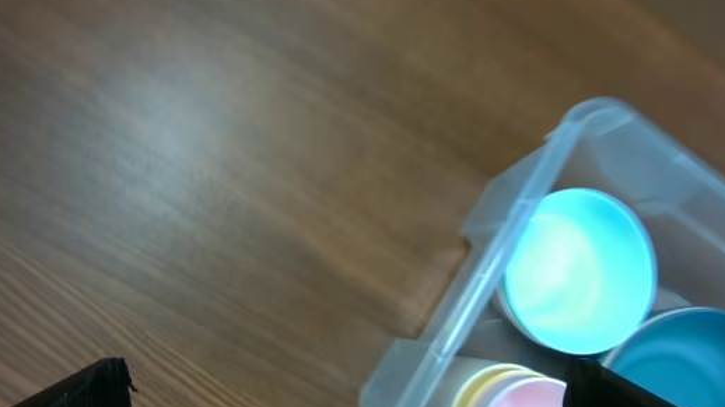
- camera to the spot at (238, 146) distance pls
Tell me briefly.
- About 37.1 cm.
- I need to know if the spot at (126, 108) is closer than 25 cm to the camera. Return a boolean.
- False
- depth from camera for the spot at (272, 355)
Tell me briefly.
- Roughly 35.0 cm.
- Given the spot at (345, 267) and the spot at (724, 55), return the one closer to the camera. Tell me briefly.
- The spot at (345, 267), it seems.
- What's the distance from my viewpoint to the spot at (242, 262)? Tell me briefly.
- I'd say 35.7 cm.
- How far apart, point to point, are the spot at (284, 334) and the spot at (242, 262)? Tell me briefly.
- The distance is about 6.6 cm.
